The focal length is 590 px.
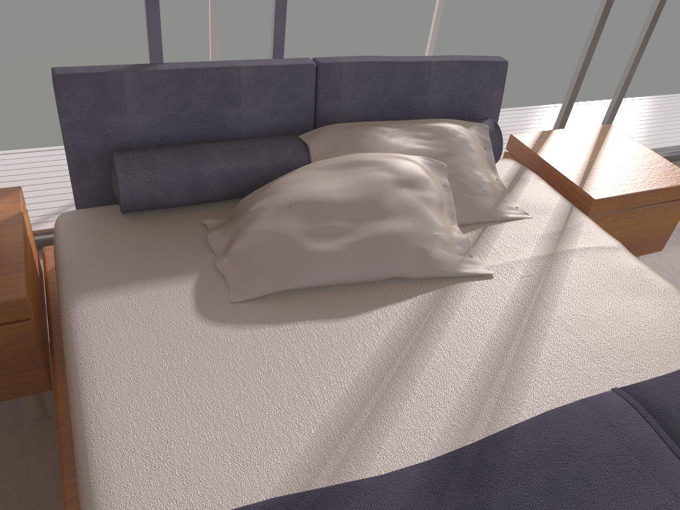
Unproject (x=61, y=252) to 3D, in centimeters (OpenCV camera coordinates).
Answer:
(-81, -1, 172)

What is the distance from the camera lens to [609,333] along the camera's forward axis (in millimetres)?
1708

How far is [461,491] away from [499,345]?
49 cm

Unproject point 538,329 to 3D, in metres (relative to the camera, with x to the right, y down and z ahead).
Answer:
(0.57, 0.21, 1.69)

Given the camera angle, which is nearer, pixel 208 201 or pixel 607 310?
pixel 607 310

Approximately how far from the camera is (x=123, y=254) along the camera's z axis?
1726 mm

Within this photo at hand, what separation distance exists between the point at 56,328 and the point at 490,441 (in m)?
1.32

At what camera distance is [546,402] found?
1478mm

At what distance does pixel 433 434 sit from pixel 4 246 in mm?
1305

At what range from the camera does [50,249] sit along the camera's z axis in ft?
6.88

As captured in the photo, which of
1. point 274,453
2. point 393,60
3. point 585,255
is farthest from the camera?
point 393,60

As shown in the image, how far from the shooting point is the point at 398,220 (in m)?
1.79

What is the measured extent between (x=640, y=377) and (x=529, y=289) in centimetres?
40

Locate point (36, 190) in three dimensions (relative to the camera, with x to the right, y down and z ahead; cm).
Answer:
(-142, -30, 275)

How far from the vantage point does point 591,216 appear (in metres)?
2.39

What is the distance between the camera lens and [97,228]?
1806 millimetres

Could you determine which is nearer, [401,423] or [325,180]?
[401,423]

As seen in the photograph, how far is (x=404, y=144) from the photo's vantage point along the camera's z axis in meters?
2.04

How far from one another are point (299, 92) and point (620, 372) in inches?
53.0

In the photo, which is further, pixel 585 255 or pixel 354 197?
pixel 585 255

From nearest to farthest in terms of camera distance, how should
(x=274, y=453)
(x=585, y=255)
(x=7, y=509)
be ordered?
(x=274, y=453)
(x=7, y=509)
(x=585, y=255)

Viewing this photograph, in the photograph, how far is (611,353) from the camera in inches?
64.7

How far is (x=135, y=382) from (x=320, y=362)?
1.46 ft
